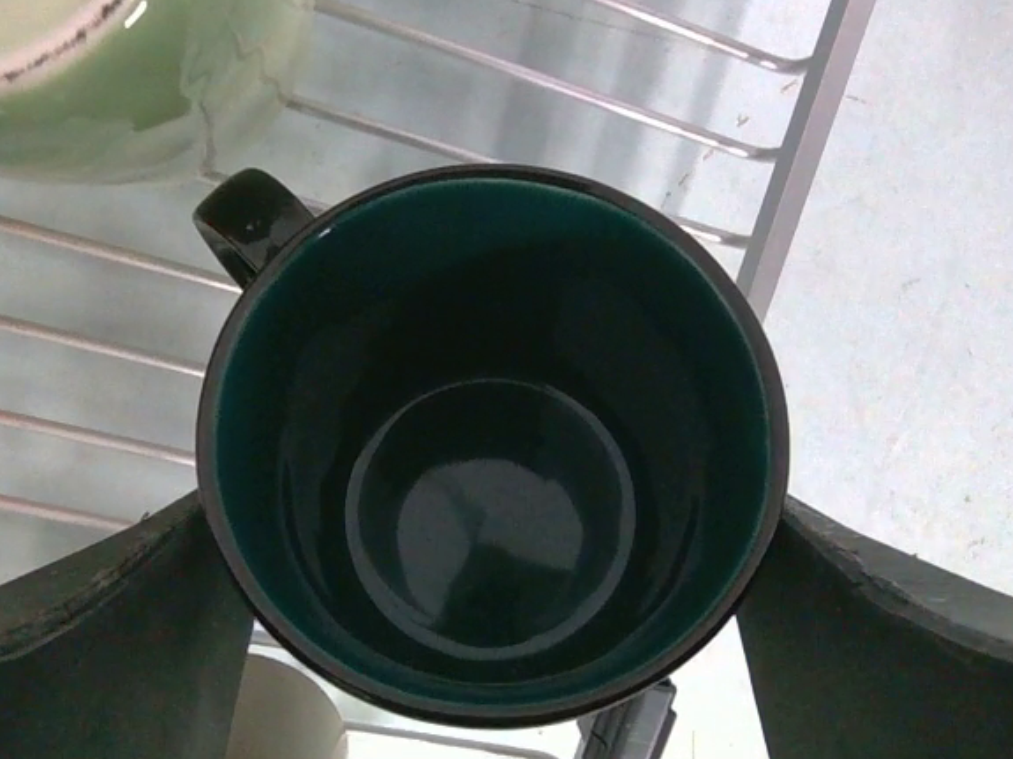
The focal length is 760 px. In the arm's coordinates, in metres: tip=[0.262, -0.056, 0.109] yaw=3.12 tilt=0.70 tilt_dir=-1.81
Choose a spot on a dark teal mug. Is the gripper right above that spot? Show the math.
Dark teal mug: at (495, 421)
Where the gripper would land: (496, 480)
Gap right in the picture ≈ 0.002 m
Gap up in the picture ≈ 0.010 m
Picture right, in the arm's axes = (cos(yaw), sin(yaw)) = (cos(3.12), sin(3.12)) = (-1.000, 0.022)
Picture up, in the arm's axes = (-sin(yaw), cos(yaw)) = (-0.022, -1.000)
Move = gap right × picture right + gap up × picture up = 0.002 × (-1.000, 0.022) + 0.010 × (-0.022, -1.000) = (-0.002, -0.010) m
Target = tip + move = (0.262, -0.056) + (-0.002, -0.010) = (0.260, -0.066) m
Length of the move = √((-0.002)² + (-0.010)²) = 0.010 m
Lined up (within 0.02 m)? 0.010 < 0.02, so yes
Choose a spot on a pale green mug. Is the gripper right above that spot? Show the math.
Pale green mug: at (50, 76)
Where the gripper would land: (496, 480)
Gap right in the picture ≈ -0.062 m
Gap up in the picture ≈ 0.068 m
Picture right, in the arm's axes = (cos(yaw), sin(yaw)) = (cos(3.12), sin(3.12)) = (-1.000, 0.022)
Picture up, in the arm's axes = (-sin(yaw), cos(yaw)) = (-0.022, -1.000)
Move = gap right × picture right + gap up × picture up = -0.062 × (-1.000, 0.022) + 0.068 × (-0.022, -1.000) = (0.061, -0.069) m
Target = tip + move = (0.262, -0.056) + (0.061, -0.069) = (0.323, -0.125) m
Length of the move = √(0.061² + (-0.069)²) = 0.092 m
Lined up (within 0.02 m)? 0.092 ≥ 0.02, so no
